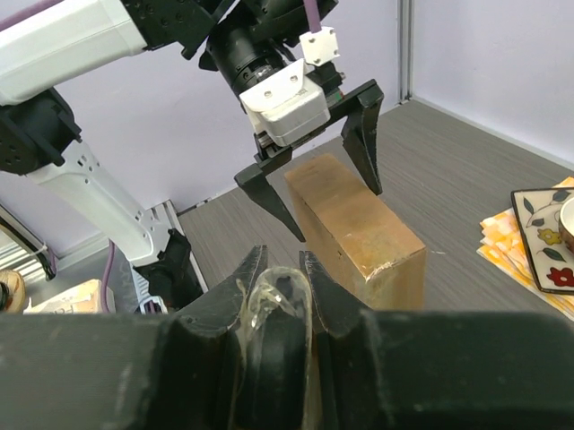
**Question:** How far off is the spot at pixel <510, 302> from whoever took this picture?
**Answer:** Maybe 51.2 cm.

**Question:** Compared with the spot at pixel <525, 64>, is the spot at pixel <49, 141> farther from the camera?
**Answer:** No

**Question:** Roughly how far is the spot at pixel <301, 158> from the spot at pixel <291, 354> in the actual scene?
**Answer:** Approximately 82.3 cm.

